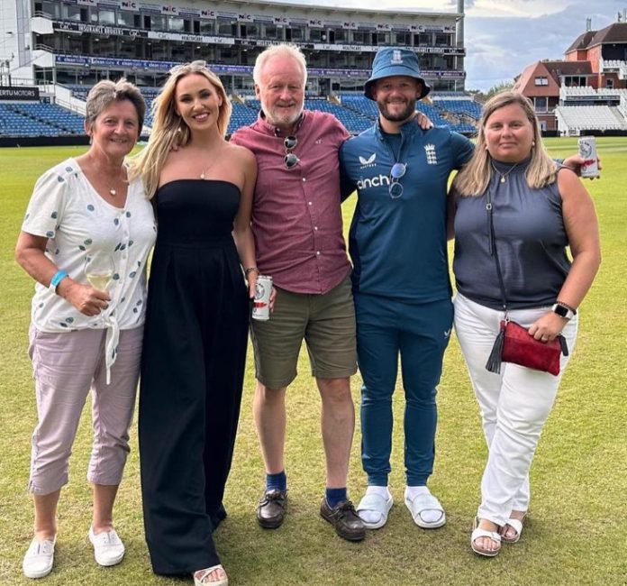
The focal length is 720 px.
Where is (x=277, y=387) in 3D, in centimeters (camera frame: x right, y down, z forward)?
(-17, 46, 352)

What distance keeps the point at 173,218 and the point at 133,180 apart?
0.23m

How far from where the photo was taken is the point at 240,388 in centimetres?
336

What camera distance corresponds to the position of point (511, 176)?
319 cm

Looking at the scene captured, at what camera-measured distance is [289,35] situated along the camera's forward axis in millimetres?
68500

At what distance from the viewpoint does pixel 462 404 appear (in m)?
4.99

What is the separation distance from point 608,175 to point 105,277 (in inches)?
823

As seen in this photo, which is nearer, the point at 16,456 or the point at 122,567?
the point at 122,567

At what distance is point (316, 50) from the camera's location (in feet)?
224

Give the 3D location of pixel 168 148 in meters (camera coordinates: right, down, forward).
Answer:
(-0.63, -0.63, 3.15)

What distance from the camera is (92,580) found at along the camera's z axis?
301cm

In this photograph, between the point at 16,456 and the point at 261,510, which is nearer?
the point at 261,510

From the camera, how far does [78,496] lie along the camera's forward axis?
12.3ft

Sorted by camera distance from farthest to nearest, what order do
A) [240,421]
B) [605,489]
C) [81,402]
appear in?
[240,421], [605,489], [81,402]

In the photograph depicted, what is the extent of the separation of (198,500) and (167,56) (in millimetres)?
64569

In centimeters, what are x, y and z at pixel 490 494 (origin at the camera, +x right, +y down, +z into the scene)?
(81, 92, 328)

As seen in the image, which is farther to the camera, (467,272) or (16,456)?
(16,456)

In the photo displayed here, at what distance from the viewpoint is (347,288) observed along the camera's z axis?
3.54 meters

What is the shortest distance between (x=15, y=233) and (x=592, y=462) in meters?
10.4

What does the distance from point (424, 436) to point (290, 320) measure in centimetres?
91

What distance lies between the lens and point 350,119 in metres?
58.3

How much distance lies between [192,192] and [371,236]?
92 cm

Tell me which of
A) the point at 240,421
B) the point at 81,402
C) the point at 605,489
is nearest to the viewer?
the point at 81,402
